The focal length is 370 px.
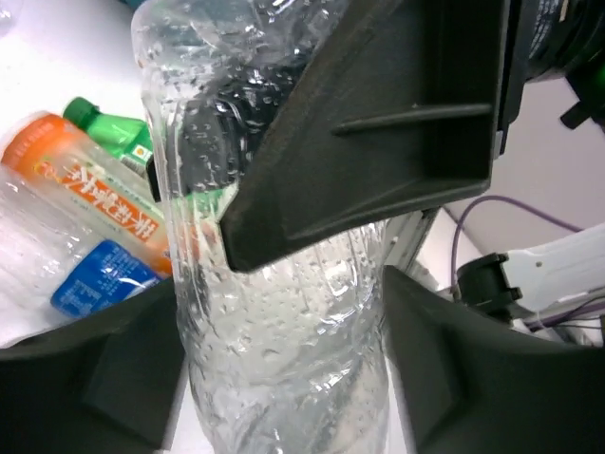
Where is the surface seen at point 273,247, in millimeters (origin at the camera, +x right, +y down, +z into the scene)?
(-6, 4, 80)

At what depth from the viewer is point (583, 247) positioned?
1.268 ft

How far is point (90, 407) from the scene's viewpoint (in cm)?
7.9

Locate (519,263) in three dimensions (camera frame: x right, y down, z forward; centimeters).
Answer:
(25.0, 4.2, 42.0)

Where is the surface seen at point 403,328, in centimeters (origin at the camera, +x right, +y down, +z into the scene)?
(3.4, 3.4, 12.5)

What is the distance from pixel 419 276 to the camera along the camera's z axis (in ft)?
2.034

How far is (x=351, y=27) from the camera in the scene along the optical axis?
3.07 inches

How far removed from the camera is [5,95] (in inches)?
13.73

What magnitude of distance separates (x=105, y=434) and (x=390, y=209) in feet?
0.279

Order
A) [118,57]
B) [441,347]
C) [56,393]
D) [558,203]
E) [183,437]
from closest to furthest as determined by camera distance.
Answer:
1. [56,393]
2. [441,347]
3. [183,437]
4. [118,57]
5. [558,203]

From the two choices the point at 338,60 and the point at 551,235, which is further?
the point at 551,235

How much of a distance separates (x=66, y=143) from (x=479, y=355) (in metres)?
0.333

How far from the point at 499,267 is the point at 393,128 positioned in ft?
1.357

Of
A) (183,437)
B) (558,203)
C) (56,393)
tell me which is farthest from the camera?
(558,203)

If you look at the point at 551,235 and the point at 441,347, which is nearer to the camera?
the point at 441,347

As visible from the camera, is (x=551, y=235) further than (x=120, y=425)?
Yes

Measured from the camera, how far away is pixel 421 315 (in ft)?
0.346

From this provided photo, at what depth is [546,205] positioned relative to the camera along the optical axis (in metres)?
0.676

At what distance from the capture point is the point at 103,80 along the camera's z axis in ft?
1.387

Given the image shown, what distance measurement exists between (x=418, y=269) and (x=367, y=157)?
1.904 ft

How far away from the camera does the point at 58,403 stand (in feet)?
0.225

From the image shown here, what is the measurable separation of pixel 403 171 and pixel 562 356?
0.053 meters
